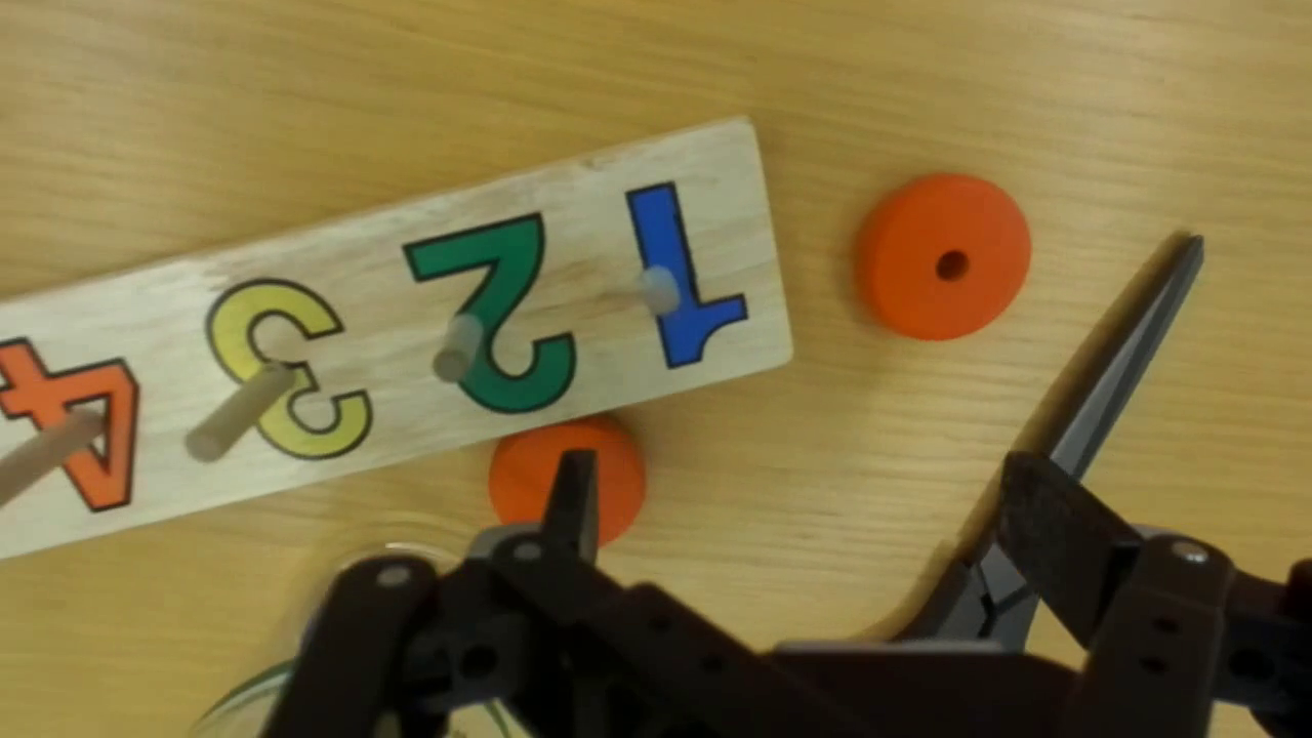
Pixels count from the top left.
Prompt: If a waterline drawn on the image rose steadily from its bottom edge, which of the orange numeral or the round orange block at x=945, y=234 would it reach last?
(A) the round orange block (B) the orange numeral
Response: (A)

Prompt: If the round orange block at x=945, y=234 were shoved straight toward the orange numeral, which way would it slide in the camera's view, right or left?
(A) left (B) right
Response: (A)

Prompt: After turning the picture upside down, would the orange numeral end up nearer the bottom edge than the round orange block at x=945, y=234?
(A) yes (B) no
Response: (B)

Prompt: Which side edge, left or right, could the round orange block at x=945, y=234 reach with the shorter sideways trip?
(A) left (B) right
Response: (B)

